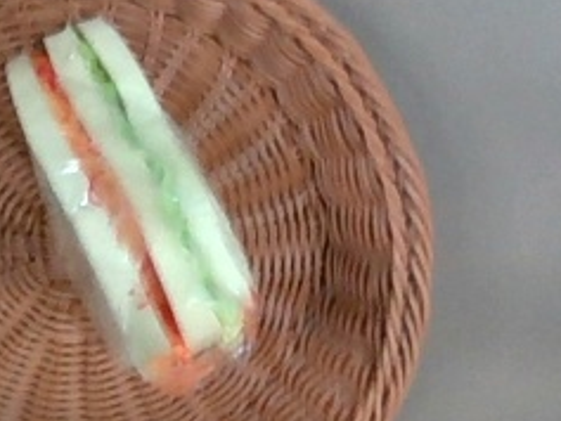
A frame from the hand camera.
1. If this photo were rotated a quarter turn anticlockwise, which part would the sandwich end up in, top or bottom?
bottom
2. In a horizontally flipped, selfie-style version of this photo, is the sandwich on the right or left?
right
